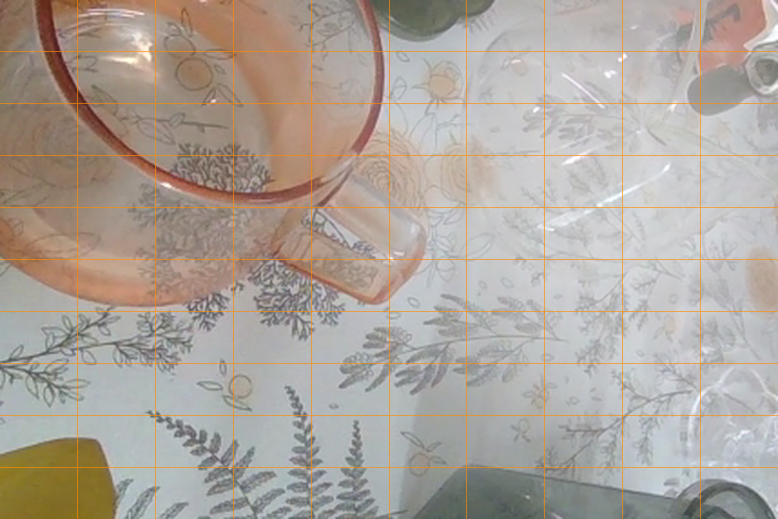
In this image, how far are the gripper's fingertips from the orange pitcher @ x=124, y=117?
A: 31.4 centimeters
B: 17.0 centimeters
B
